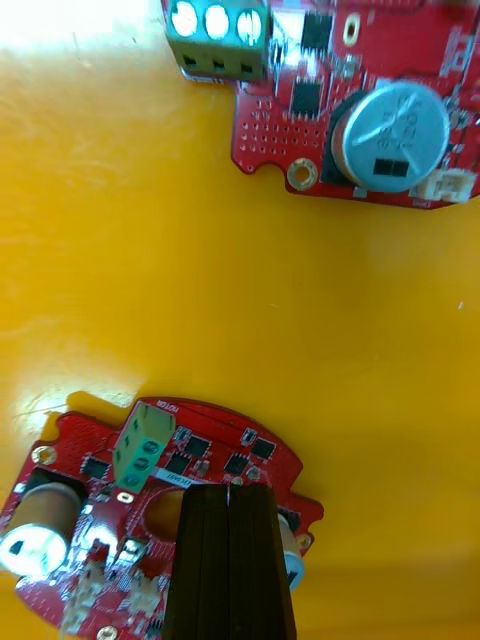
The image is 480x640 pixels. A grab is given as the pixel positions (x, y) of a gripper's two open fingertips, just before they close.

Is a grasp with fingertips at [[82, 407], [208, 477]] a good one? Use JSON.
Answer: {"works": true}

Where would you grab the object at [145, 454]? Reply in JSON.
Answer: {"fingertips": [[88, 417], [199, 472]]}

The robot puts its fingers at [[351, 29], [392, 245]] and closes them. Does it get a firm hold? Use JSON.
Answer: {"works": true}

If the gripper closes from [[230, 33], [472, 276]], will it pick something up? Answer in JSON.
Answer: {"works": false, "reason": "blocked"}

